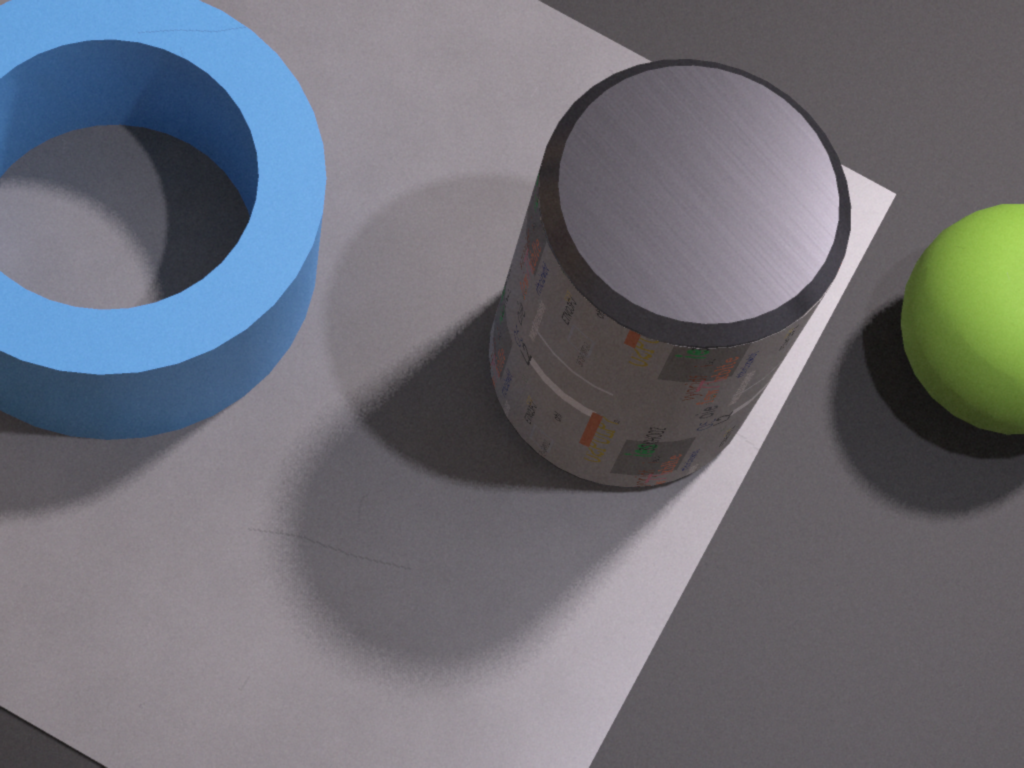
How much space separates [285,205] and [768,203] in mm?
129

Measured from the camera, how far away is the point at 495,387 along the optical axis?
2.028 feet

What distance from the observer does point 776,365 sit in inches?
22.17

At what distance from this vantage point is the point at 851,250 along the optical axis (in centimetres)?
65.3

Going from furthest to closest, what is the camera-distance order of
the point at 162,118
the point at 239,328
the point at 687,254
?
the point at 162,118 > the point at 239,328 > the point at 687,254

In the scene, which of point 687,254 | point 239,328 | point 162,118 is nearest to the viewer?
point 687,254

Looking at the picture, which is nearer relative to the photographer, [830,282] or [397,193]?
[830,282]

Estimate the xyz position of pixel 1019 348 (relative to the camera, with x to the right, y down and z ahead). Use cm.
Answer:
(13.1, -0.9, 59.2)

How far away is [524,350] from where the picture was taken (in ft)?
1.893

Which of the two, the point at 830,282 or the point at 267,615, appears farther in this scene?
the point at 267,615

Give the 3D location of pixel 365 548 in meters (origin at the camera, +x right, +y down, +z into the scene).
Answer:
(-0.039, 0.043, 0.604)

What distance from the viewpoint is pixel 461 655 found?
0.597 metres

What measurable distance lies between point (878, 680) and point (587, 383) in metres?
0.123

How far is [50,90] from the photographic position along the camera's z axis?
61.1 cm

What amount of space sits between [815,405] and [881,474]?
26mm

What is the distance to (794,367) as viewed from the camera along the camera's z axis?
638mm

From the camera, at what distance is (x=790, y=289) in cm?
52.4

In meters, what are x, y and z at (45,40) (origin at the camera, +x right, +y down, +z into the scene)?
(-0.120, -0.089, 0.592)

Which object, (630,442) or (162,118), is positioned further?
(162,118)

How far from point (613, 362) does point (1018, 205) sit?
141 mm

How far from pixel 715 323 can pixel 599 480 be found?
4.07 inches

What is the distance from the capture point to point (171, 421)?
0.602 m

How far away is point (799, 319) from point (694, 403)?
0.135 ft
